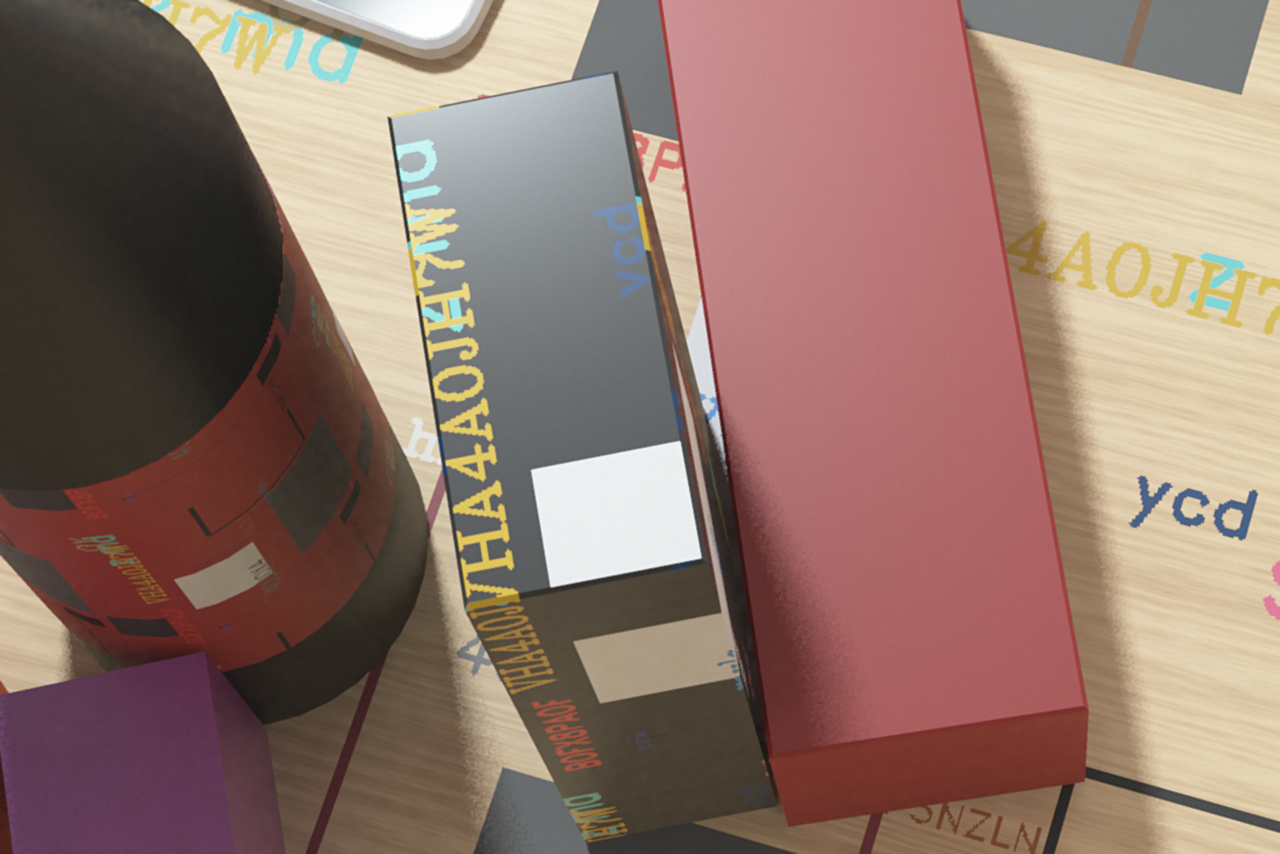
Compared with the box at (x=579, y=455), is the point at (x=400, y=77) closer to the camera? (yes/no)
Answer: no
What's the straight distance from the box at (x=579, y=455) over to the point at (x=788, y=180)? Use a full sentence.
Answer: A string stretched from the box at (x=579, y=455) to the point at (x=788, y=180) would measure 0.143m.
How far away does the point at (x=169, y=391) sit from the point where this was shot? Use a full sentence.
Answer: The range from the camera to the point at (x=169, y=391) is 0.560m.
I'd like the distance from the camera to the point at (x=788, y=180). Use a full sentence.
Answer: The distance from the camera to the point at (x=788, y=180) is 0.686m.
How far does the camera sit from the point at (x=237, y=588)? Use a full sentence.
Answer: The point at (x=237, y=588) lies at roughly 0.642m from the camera.
